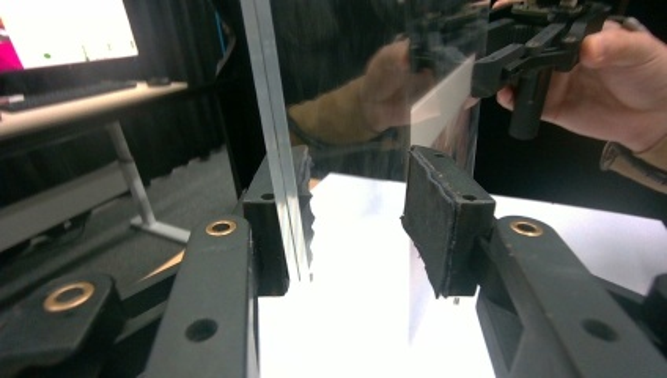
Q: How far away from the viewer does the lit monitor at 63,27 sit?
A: 1.32 metres
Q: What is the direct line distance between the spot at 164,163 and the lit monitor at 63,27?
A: 1.14 metres
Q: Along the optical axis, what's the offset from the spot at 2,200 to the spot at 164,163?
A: 0.82 metres
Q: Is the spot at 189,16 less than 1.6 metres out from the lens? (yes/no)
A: no
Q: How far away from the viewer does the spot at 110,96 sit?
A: 1.24 metres
